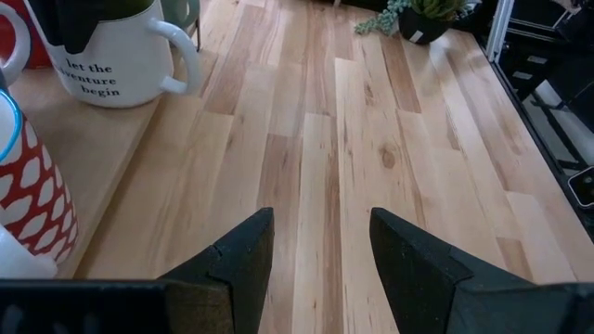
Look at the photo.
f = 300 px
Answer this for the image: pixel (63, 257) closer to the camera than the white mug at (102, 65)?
yep
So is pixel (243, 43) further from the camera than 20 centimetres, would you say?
yep
